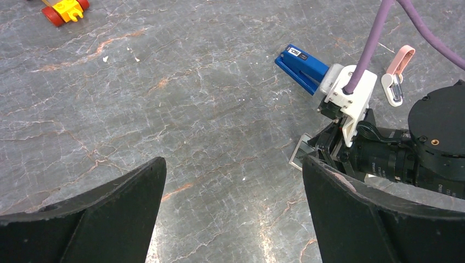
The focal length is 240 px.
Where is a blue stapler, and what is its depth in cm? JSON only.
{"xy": [302, 67], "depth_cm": 40.6}
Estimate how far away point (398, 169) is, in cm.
23.8
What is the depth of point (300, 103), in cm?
42.4
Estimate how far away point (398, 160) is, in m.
0.237
